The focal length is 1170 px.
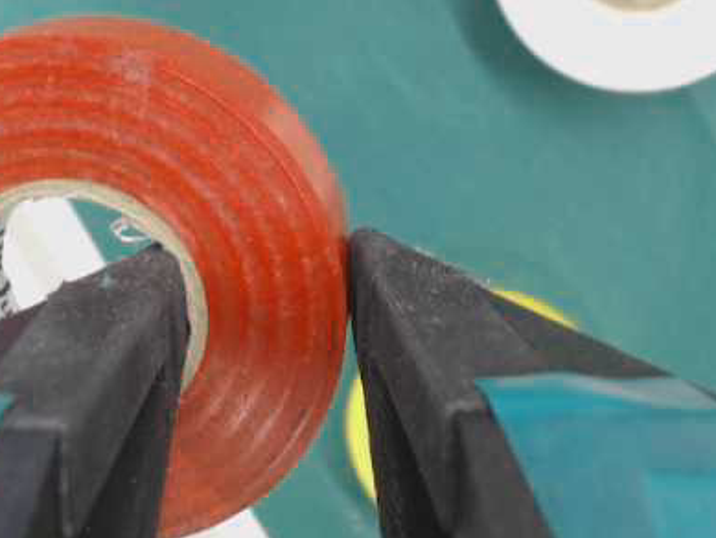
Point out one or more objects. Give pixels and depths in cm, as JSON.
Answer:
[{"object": "orange tape", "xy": [78, 253], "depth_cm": 31.7}]

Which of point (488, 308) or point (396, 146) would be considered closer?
point (488, 308)

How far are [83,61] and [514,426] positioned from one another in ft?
0.246

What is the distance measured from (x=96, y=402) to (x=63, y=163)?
0.180 feet

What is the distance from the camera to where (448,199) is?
0.340 m

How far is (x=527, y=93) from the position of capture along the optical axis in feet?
1.082

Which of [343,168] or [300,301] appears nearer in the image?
[300,301]

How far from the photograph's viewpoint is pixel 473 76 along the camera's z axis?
33.1 cm

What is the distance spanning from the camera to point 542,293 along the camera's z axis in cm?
34.3

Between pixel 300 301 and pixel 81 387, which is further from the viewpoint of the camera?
pixel 300 301

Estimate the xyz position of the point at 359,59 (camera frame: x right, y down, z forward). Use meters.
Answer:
(0.001, -0.059, 0.333)

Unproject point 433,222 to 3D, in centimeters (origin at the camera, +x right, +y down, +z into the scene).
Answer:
(2.2, -1.4, 34.2)

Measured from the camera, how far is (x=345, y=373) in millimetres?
357

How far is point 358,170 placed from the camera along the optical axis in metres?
0.341

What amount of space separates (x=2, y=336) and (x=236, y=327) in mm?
40

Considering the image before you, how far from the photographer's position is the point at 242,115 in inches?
5.45

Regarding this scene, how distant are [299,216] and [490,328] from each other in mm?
36

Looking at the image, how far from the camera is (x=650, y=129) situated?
1.076 ft
